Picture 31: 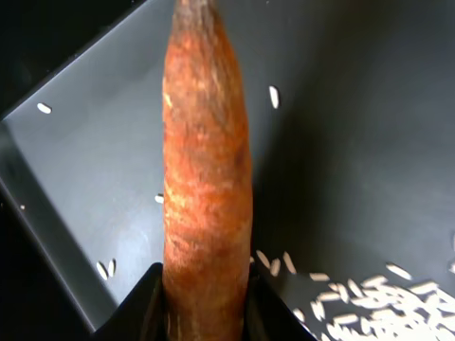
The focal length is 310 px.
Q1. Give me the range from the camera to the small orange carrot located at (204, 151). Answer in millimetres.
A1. 69mm

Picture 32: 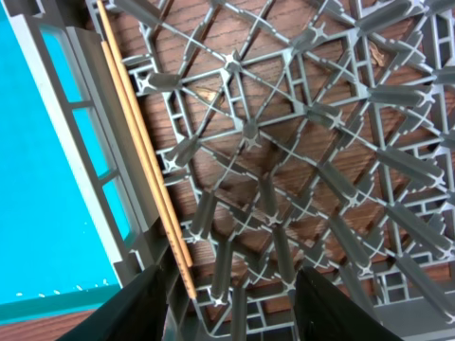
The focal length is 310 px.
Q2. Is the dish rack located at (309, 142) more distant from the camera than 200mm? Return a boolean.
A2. True

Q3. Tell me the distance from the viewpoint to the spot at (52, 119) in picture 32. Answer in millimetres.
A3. 185mm

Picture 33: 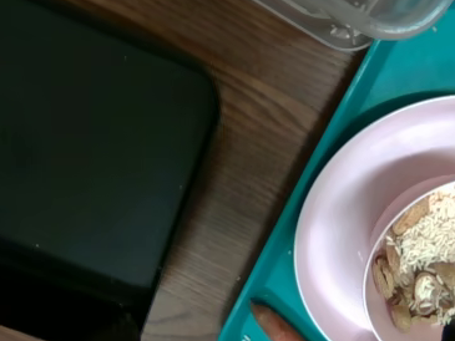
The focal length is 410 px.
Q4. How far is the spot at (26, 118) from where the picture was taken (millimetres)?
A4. 266mm

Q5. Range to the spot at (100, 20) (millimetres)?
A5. 247mm

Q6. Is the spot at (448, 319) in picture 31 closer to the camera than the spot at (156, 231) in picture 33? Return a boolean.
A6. True

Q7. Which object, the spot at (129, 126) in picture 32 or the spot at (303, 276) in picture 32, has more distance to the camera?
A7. The spot at (129, 126) in picture 32

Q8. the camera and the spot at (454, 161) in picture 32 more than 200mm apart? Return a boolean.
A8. True

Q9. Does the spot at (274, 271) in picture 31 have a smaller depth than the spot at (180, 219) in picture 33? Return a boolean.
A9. True

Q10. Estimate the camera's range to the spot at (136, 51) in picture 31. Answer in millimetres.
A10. 102mm

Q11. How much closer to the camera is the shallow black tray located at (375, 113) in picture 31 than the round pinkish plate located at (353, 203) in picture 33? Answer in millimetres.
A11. 146mm

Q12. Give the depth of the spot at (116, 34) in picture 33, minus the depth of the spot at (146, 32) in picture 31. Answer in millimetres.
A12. 146mm

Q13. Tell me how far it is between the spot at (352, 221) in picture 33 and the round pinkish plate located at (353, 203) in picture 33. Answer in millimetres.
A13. 12mm

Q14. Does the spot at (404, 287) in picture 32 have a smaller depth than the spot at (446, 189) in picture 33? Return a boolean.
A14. False

